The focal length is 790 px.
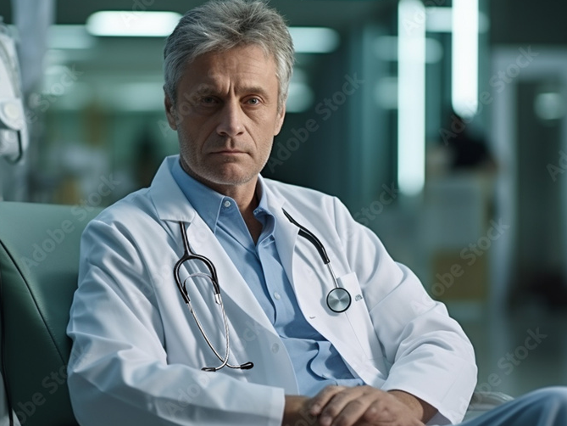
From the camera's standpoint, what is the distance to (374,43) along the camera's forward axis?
1070 cm

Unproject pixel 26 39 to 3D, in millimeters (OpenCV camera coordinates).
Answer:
(-893, -603, 2736)

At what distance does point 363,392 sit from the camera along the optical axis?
1345 mm

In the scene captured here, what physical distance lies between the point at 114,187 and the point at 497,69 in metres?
5.51

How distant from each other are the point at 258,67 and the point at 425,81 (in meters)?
8.11

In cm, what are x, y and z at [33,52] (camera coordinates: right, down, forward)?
(-87, -56, 273)

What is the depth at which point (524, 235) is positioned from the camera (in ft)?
27.3

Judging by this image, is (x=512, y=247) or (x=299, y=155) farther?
(x=299, y=155)

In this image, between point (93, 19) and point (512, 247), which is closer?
point (512, 247)

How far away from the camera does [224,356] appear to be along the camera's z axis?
1.42 meters

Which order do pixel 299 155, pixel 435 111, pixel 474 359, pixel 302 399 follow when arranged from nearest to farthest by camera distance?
pixel 302 399, pixel 474 359, pixel 435 111, pixel 299 155

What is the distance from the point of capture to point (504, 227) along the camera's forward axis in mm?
7896

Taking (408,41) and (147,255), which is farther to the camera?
(408,41)

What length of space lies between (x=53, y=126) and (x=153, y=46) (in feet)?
12.0

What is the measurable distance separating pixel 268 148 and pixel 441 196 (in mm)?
5790

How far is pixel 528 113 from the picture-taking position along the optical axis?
828 centimetres

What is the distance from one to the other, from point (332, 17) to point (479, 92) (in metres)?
2.96

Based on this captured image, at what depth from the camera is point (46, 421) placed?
1.31 meters

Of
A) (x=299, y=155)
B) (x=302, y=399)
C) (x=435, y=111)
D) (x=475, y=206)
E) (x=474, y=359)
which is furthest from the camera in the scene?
(x=299, y=155)

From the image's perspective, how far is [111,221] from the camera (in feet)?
4.88

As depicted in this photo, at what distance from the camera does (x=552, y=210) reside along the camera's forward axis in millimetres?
8244

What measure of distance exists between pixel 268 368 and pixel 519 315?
6.59 metres

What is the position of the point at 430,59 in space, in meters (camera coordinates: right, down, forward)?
(1.70, -1.77, 9.27)
